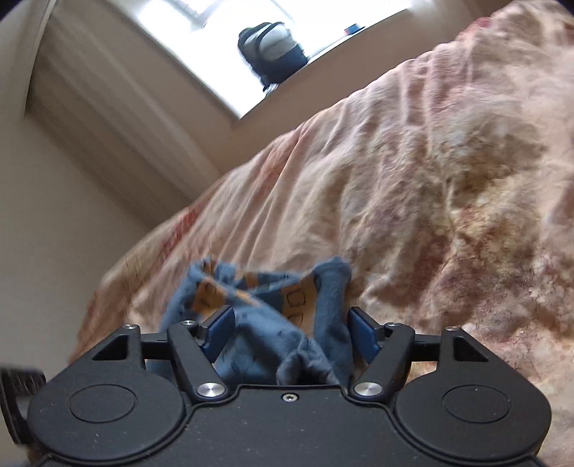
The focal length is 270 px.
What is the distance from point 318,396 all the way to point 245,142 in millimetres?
1718

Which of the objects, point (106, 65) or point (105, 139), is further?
point (105, 139)

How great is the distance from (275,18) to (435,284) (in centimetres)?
224.6

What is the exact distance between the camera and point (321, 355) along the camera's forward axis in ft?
0.355

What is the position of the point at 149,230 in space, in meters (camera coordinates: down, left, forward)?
(-0.156, 1.262, 2.149)

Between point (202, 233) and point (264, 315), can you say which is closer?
point (264, 315)

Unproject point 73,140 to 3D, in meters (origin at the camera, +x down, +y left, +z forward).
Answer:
(-0.889, 1.822, 1.554)

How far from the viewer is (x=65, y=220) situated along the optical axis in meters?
1.567

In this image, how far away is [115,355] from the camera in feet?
0.230

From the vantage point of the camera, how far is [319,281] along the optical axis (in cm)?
17.0

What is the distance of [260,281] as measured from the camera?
0.218 m

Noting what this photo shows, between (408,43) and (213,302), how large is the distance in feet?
4.837

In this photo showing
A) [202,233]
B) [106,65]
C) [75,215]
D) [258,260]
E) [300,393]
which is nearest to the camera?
[300,393]

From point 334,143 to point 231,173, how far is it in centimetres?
25.5

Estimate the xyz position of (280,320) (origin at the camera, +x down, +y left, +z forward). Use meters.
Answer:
(0.039, 0.006, 0.141)

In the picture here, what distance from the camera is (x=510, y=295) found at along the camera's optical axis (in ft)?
0.308

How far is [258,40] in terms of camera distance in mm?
1180

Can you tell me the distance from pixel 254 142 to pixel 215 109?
34.1 centimetres

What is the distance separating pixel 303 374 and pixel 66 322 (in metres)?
2.125

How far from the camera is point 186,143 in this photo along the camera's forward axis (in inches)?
62.38

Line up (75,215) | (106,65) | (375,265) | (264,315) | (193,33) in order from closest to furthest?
(264,315) < (375,265) < (106,65) < (193,33) < (75,215)

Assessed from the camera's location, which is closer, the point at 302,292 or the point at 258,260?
the point at 302,292

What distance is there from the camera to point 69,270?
4.933 feet
